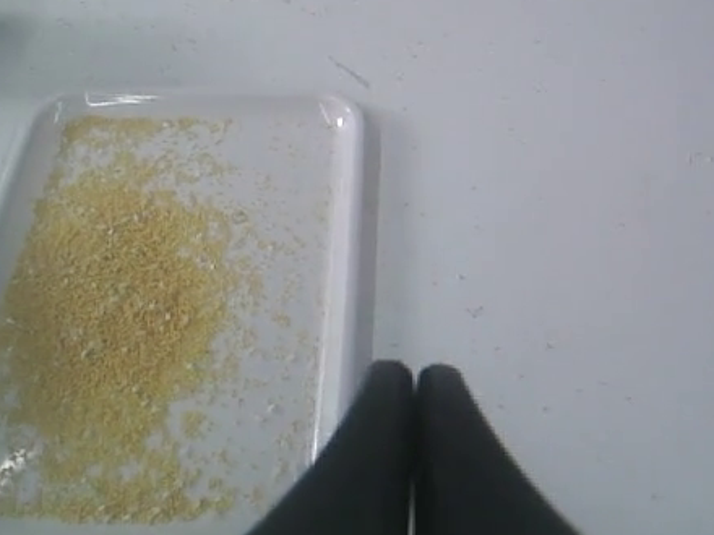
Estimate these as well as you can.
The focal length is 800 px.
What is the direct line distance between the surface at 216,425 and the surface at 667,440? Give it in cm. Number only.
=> 20.7
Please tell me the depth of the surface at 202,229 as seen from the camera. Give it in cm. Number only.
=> 44.0
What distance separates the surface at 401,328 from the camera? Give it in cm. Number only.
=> 40.3
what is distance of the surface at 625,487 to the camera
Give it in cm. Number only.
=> 35.5
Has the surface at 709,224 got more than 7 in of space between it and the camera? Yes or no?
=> yes
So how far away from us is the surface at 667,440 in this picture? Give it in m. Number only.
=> 0.364
